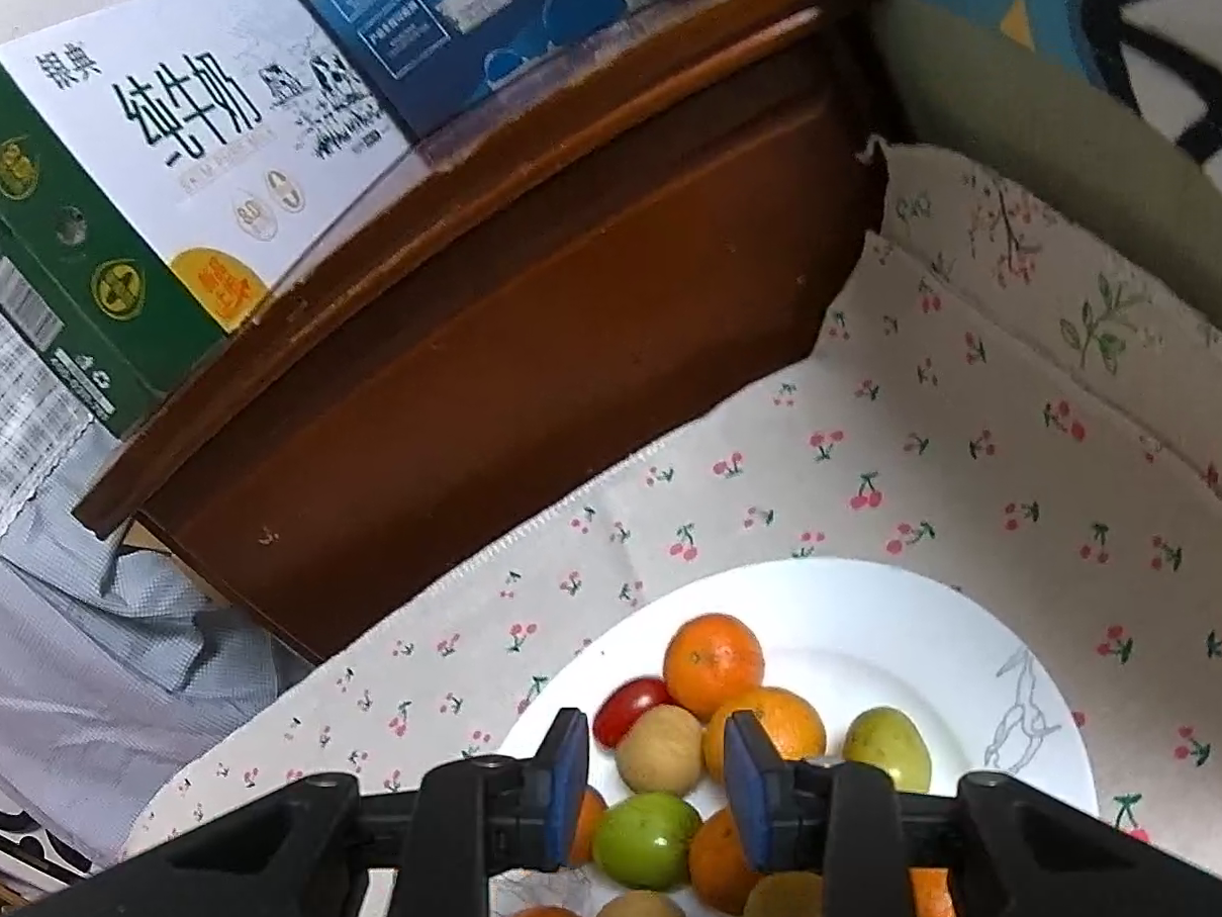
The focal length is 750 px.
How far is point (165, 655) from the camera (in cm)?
56.8
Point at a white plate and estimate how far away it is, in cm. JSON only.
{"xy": [858, 635], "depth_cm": 22.4}
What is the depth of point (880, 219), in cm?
30.2
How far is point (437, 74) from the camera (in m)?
0.45
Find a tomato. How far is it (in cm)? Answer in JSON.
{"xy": [634, 699], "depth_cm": 24.0}
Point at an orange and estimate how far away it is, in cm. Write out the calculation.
Position in the image: (712, 657)
Edges: (667, 689), (753, 633)
Size in pixels = √((753 − 667)² + (689 − 633)²) = 103 px
Physical size ≈ 3.1 cm
Depth = focal length × physical size ÷ size in pixels = 750 × 3.1 ÷ 103 = 22.6 cm
